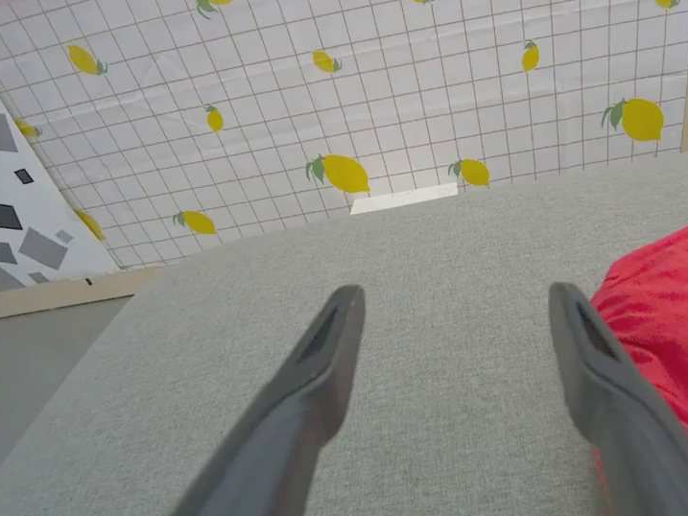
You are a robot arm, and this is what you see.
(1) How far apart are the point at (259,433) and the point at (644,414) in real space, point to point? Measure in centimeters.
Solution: That's roughly 6 cm.
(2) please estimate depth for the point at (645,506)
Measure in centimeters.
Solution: Estimated at 6 cm.
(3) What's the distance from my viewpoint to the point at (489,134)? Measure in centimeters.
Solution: The depth is 87 cm.
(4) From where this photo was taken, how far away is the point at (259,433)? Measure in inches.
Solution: Approximately 3 in.
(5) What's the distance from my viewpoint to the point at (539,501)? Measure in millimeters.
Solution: The point at (539,501) sits about 175 mm away.
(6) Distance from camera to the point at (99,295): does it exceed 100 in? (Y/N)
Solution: N
